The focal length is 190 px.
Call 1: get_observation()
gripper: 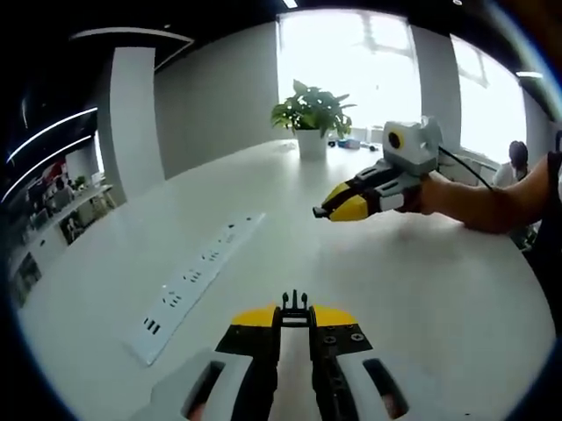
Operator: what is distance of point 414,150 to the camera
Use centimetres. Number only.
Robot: 18
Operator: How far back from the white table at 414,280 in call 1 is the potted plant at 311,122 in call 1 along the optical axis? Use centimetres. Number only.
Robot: 47
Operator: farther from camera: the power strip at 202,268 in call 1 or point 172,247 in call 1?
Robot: point 172,247 in call 1
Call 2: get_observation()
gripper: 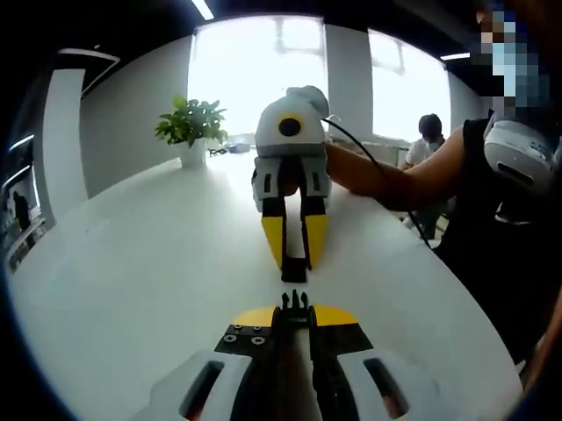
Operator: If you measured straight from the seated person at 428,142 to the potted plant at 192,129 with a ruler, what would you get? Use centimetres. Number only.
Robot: 138
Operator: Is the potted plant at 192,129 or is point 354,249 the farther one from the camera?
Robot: potted plant at 192,129
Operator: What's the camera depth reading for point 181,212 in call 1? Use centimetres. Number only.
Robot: 37
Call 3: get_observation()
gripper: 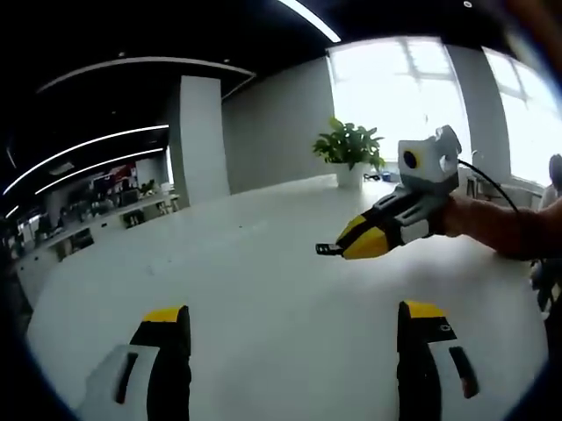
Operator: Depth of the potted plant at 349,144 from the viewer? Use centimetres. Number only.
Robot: 79
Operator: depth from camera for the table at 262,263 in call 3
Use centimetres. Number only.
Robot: 28
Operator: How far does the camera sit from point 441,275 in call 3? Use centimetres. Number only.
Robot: 18
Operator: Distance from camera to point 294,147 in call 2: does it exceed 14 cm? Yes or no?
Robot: yes
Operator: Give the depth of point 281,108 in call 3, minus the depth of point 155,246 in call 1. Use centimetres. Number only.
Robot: 218
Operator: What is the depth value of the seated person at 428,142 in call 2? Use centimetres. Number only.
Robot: 90
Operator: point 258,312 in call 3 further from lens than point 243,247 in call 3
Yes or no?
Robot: no
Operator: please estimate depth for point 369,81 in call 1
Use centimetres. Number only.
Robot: 154
